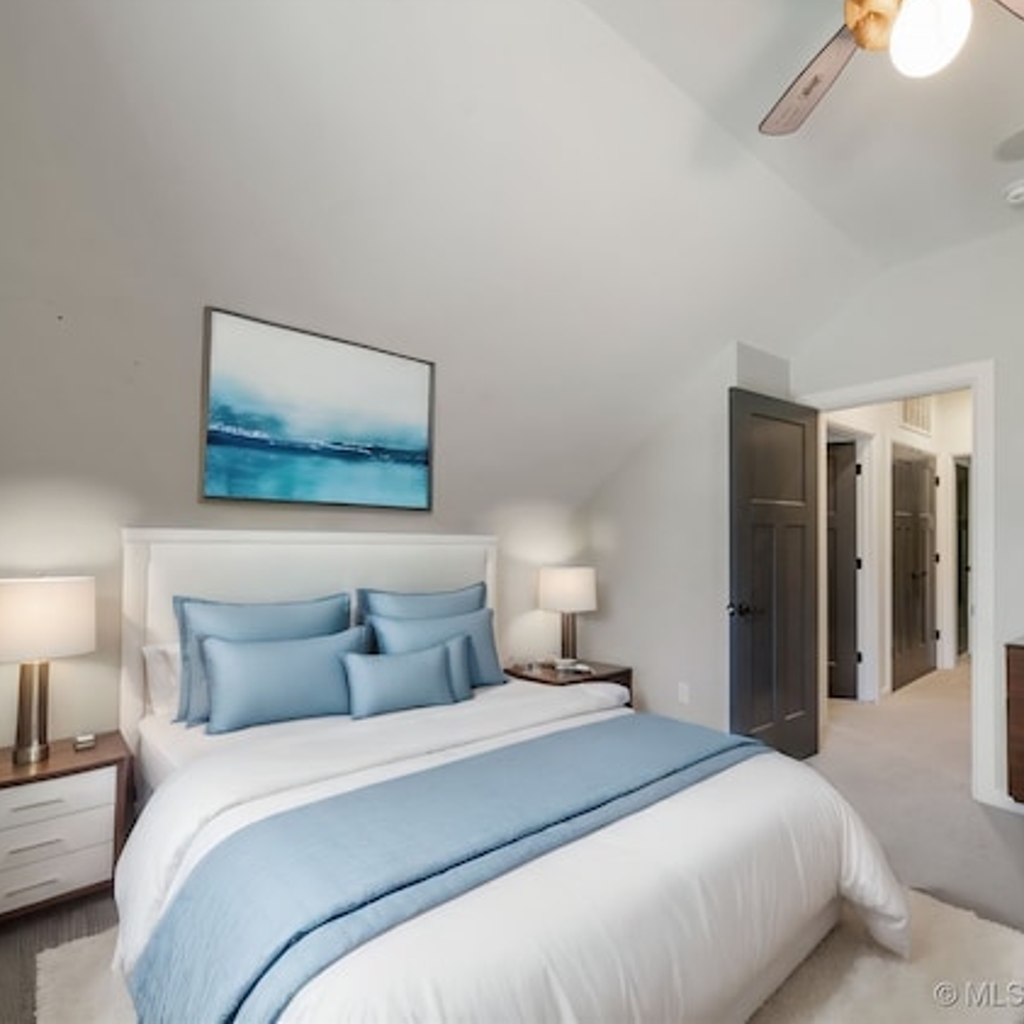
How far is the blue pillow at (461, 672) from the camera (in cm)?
274.7
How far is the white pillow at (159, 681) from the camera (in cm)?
253.1
